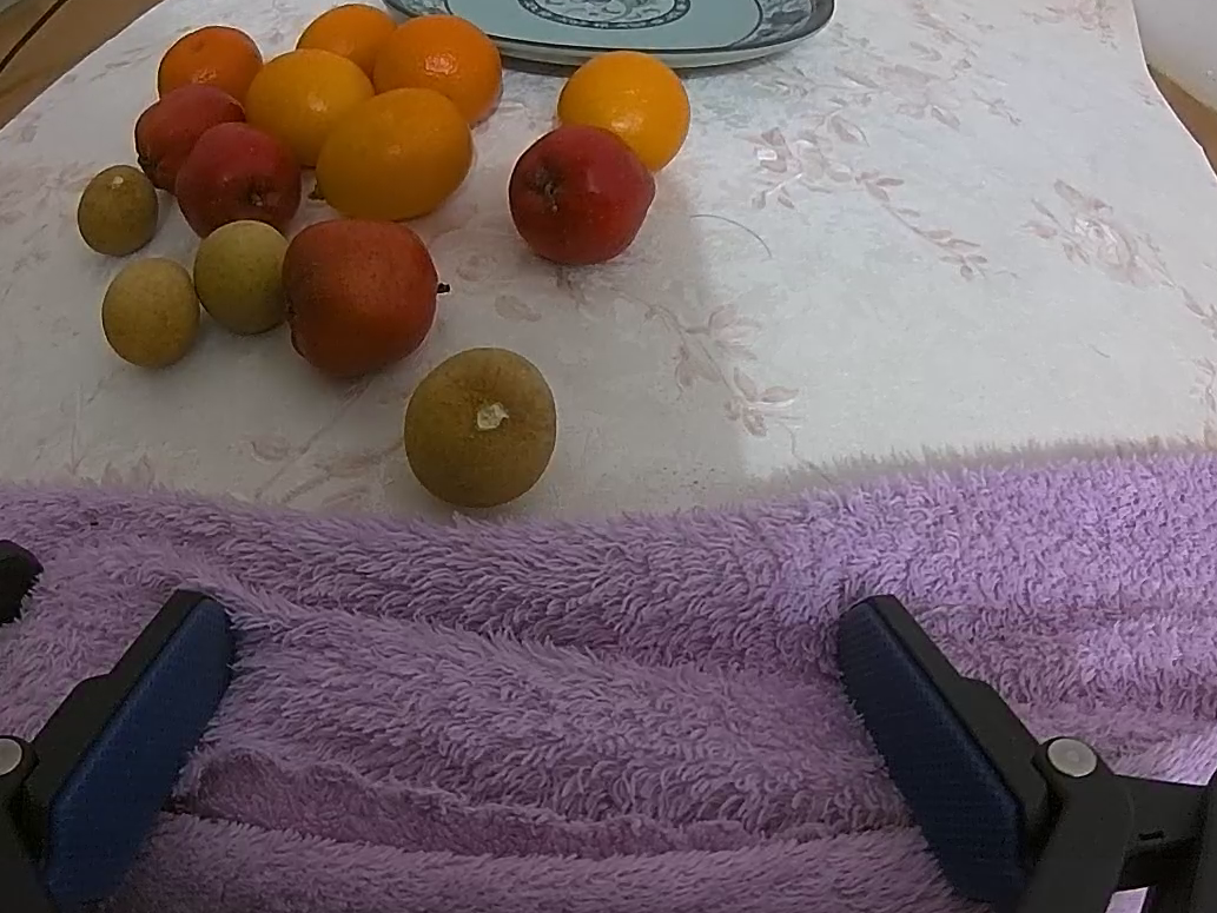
the brownish round fruit at pixel (481,416), width
Give it in inches. Write numbers in words.
one inch
For my depth test, please say which of the purple towel at pixel (514,782) and the brownish round fruit at pixel (481,416) is the farther object.
the brownish round fruit
